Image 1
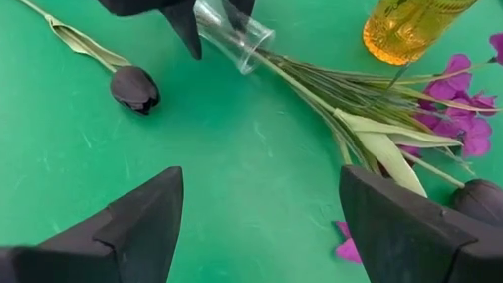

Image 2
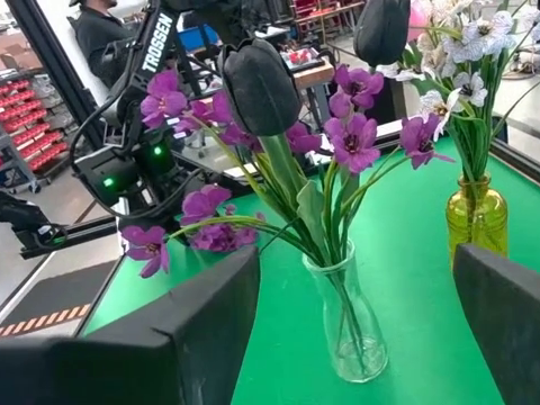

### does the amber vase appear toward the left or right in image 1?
right

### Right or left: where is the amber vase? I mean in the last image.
right

